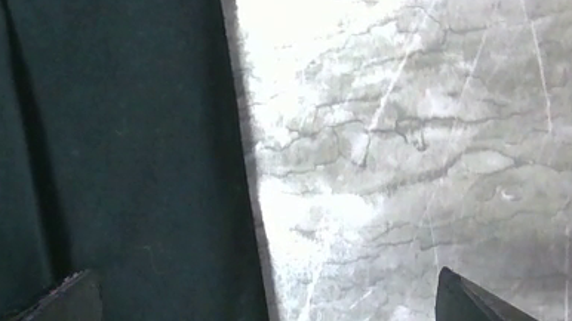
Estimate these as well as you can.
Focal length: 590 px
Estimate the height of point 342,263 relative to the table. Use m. It's 0.000 metres up.
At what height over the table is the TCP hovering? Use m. The drop is 0.070 metres.
